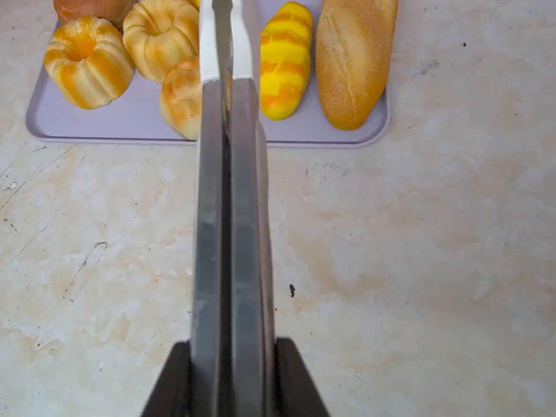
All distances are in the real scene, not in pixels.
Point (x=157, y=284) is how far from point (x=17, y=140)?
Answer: 230 mm
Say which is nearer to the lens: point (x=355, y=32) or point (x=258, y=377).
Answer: Point (x=258, y=377)
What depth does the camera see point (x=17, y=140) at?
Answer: 357 mm
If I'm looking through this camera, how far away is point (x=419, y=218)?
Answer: 318 mm
